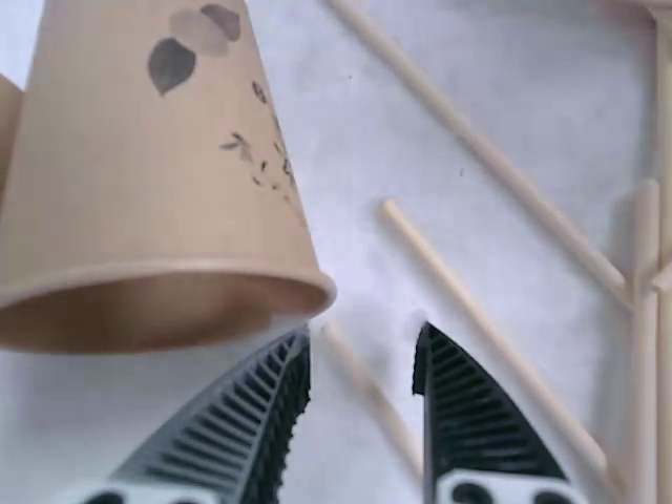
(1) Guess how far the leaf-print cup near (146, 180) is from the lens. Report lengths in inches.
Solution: About 3.1 inches.
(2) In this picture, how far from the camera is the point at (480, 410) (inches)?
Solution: I'd say 3.5 inches.
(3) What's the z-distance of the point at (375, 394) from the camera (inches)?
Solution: That's 5.5 inches.
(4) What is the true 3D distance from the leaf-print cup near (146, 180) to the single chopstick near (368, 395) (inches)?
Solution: roughly 3.6 inches
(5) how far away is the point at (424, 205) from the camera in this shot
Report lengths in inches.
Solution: It's about 5.8 inches away.
